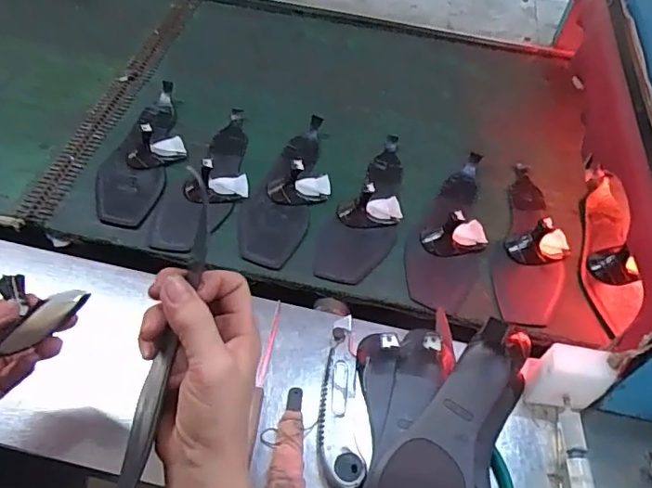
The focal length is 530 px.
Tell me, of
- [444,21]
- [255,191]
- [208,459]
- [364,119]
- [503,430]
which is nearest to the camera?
[208,459]

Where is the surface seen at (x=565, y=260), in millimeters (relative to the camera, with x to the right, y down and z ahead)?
(285, 19, 631)

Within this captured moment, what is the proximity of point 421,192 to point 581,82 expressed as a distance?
269 mm

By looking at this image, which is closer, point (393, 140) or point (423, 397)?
point (423, 397)

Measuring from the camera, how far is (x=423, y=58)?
0.92 metres

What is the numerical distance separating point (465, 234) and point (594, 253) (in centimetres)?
15.8

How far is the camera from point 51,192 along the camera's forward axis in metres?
0.67

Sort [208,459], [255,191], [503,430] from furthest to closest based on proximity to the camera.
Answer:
[255,191] → [503,430] → [208,459]

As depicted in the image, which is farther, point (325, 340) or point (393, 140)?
point (393, 140)

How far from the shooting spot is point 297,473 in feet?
1.44

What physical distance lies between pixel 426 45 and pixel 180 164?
504mm

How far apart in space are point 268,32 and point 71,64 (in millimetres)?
327

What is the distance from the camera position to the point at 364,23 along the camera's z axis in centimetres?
95.4

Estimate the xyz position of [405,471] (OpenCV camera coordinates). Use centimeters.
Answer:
(6.6, 19.0, 44.3)

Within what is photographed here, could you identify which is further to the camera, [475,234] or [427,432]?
[475,234]

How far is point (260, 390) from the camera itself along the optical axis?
1.631ft

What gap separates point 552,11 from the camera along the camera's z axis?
1014 millimetres

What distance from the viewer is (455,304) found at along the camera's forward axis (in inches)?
23.37

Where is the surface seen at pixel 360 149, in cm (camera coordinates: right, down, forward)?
(4.8, -13.0, 73.0)

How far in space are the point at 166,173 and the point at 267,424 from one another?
14.56 inches

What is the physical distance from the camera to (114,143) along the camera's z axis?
71.8 cm

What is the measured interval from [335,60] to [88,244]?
49.2cm

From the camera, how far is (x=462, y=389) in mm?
470
